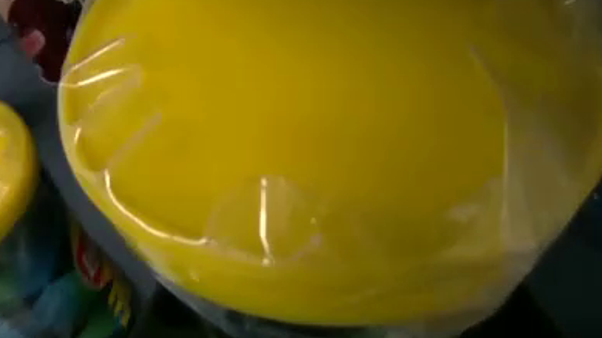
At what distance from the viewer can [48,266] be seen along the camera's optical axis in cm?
14.9

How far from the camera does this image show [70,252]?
15.8cm

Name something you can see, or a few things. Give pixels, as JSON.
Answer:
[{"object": "yellow lid", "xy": [331, 116]}]

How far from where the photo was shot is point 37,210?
13.7cm

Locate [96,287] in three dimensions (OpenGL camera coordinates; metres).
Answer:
(-0.074, -0.043, -0.176)

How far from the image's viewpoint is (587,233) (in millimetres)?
340

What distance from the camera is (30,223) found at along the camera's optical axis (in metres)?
0.14

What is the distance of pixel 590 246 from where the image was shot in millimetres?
340

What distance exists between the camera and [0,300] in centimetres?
13.9

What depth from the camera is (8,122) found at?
133mm
